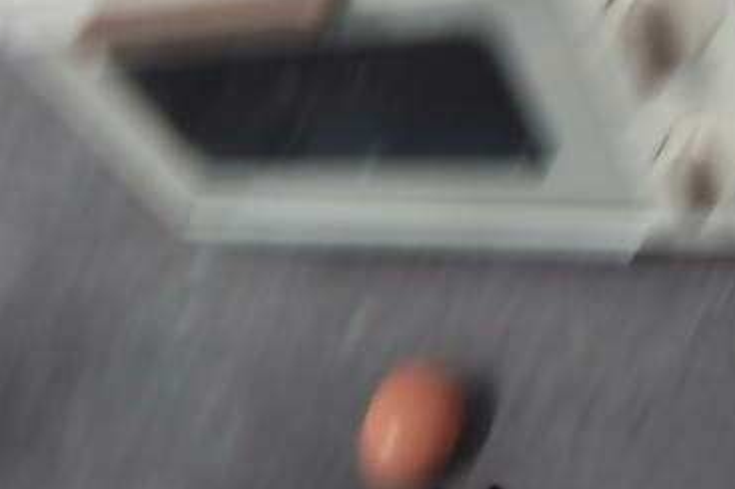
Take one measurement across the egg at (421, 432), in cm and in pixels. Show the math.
Real size ≈ 4.2 cm
Edges: (366, 414), (457, 445)
Apparent size = √((457 - 366)² + (445 - 414)²) = 96 px
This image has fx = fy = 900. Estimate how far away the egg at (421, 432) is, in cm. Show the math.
Distance = focal length · real size / apparent size = 900 · 4.2 / 96 = 39.4 cm
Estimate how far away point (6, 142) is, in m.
0.77
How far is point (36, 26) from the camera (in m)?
0.45
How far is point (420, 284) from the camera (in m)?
0.49
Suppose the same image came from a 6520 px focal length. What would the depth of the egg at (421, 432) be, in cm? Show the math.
Distance = focal length · real size / apparent size = 6520 · 4.2 / 96 = 285.2 cm
